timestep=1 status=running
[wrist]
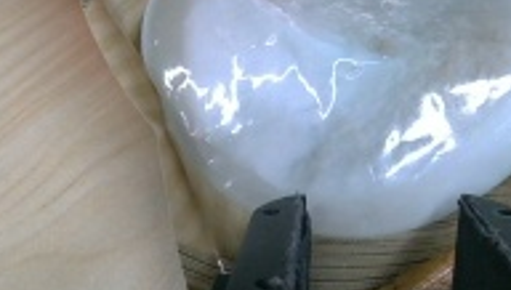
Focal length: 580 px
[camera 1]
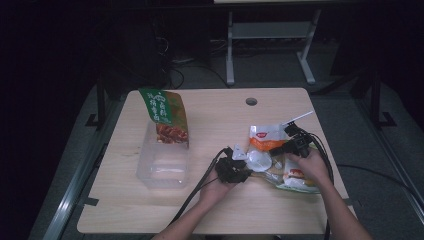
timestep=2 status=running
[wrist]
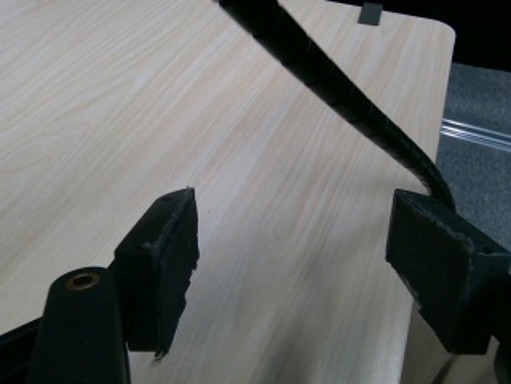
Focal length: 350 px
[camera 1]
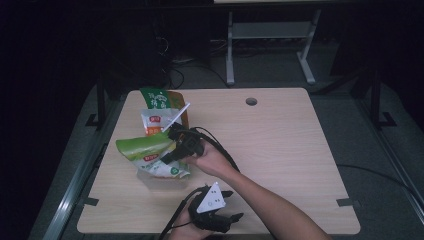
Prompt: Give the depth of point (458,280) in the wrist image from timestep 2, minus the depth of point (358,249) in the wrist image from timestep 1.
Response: -2.2 cm

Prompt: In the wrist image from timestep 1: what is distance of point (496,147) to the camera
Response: 9.1 cm

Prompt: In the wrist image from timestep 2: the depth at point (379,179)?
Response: 21.2 cm

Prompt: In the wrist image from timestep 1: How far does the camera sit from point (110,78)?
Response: 16.2 cm

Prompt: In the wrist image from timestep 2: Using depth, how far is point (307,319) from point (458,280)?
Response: 9.9 cm

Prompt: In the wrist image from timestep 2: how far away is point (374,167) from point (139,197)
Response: 14.6 cm

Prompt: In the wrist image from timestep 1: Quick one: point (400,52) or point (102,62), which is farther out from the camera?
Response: point (102,62)

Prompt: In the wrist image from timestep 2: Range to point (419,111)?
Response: 25.3 cm

